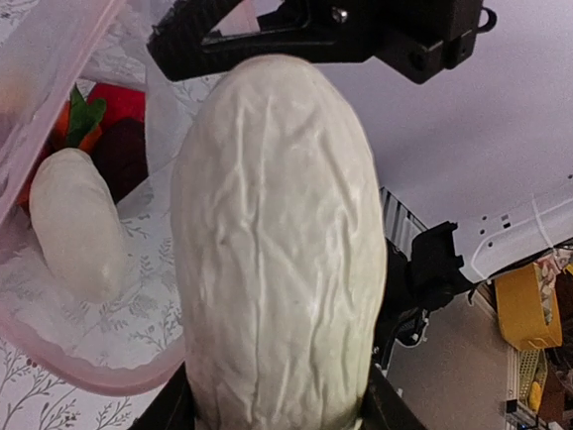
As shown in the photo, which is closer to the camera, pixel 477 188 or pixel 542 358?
pixel 477 188

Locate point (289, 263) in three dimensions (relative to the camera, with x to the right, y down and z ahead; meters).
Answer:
(0.001, 0.009, 0.064)

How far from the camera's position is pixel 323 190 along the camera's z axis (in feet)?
0.214

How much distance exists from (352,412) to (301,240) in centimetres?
4.3

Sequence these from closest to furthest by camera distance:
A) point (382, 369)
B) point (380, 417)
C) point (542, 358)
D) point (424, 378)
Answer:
point (380, 417) < point (382, 369) < point (424, 378) < point (542, 358)

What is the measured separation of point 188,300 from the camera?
0.070 m

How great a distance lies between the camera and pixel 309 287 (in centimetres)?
6.4

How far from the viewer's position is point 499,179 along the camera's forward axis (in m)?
0.509

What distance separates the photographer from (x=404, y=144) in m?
0.533

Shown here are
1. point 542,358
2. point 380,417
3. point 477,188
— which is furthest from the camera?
point 542,358

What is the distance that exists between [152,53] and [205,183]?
5.6 centimetres

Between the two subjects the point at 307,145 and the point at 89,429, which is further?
the point at 89,429

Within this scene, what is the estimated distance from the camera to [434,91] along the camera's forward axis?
1.486 feet

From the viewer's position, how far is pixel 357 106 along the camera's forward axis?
0.516 m

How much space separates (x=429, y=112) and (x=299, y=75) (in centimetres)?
48.6

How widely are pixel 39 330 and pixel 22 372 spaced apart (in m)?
0.040

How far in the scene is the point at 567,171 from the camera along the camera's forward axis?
0.438 metres

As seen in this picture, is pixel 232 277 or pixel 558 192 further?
pixel 558 192

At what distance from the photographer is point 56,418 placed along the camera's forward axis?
192mm

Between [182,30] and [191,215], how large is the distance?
0.060 m

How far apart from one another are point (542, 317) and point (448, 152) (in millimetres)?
413

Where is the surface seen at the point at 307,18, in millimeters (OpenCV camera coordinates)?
(8, -73, 110)

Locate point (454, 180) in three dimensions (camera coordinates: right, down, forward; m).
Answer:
(0.297, -0.058, 0.545)
